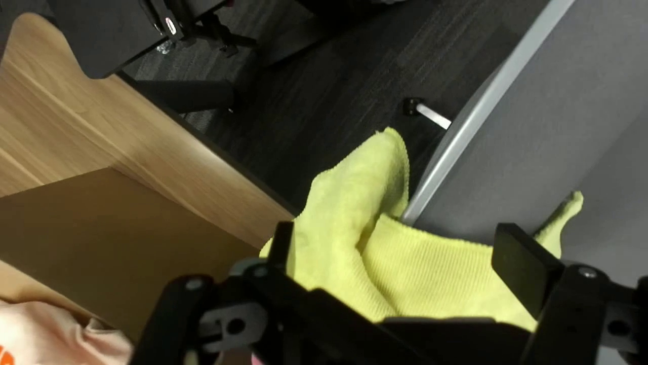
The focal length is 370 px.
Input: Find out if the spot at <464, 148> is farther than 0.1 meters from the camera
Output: Yes.
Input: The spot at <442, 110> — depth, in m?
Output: 1.208 meters.
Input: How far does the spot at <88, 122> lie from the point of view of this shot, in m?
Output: 0.646 meters.
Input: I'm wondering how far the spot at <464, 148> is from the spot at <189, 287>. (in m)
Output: 0.142 meters.
